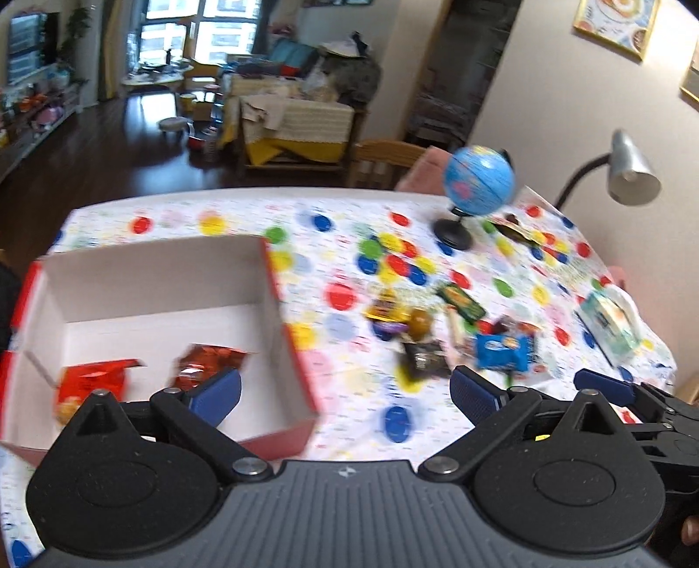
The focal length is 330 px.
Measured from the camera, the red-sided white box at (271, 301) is 32.7 cm away.
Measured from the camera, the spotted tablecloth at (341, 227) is 59.0 cm away.
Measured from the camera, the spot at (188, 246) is 32.3 cm away.
